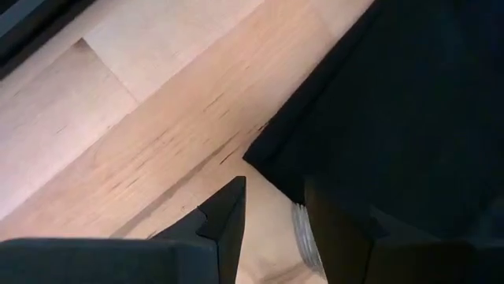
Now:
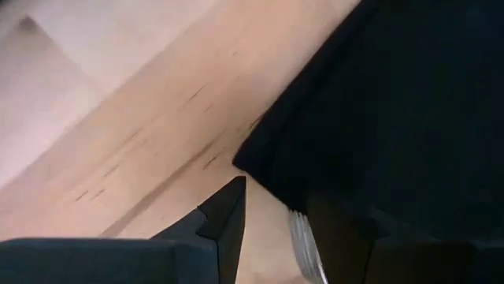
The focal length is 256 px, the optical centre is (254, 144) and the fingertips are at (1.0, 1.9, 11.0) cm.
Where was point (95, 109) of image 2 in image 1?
[130, 112]
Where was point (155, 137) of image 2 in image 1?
[179, 137]
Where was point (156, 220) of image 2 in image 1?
[177, 209]
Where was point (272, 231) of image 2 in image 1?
[275, 220]
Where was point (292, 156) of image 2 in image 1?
[295, 155]
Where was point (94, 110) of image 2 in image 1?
[129, 113]
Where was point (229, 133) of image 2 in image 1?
[242, 134]
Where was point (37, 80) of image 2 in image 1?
[84, 88]
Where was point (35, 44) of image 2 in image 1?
[85, 60]
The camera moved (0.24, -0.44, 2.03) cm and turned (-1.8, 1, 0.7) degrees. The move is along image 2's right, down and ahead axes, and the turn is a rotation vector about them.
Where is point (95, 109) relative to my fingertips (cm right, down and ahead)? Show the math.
Same point in image 1: (130, 112)
Lens distortion: small
With the camera's turn undone = (130, 112) rotated by (1.8, -1, -0.7) degrees = (123, 105)
Parallax in x = 123 - 95 = 28 px
Pixels from centre = 123 - 254 = -131 px
Depth = (focal length · move right - pixels from centre · move ahead) / parallax = (256 · 0.24 - (-131) · 2.03) / 28 = (61.44 - (-265.93)) / 28 = 327.37 / 28 = 11.7 cm
Right of the camera = (x - centre x) · depth / focal length = (95 - 254) · 11.7 / 256 = -7.3 cm
Down from the camera = (y - centre y) · depth / focal length = (109 - 144) · 11.7 / 256 = -1.6 cm
Offset = (right, down, depth) - fingertips = (-7.3, -1.6, 11.7) - (1.0, 1.9, 11.0) = (-8.3, -3.5, 0.7) cm
If I closed now, would that point be between the fingertips? no
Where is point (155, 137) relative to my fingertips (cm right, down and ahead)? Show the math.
Same point in image 1: (179, 137)
Lens distortion: small
With the camera's turn undone = (179, 137) rotated by (1.8, -1, -0.7) degrees = (174, 130)
Parallax in x = 174 - 155 = 19 px
Pixels from centre = 174 - 254 = -80 px
Depth = (focal length · move right - pixels from centre · move ahead) / parallax = (256 · 0.24 - (-80) · 2.03) / 19 = (61.44 - (-162.4)) / 19 = 223.84 / 19 = 11.8 cm
Right of the camera = (x - centre x) · depth / focal length = (155 - 254) · 11.8 / 256 = -4.6 cm
Down from the camera = (y - centre y) · depth / focal length = (137 - 144) · 11.8 / 256 = -0.3 cm
Offset = (right, down, depth) - fingertips = (-4.6, -0.3, 11.8) - (1.0, 1.9, 11.0) = (-5.6, -2.2, 0.8) cm
If I closed now, would that point be between the fingertips? no
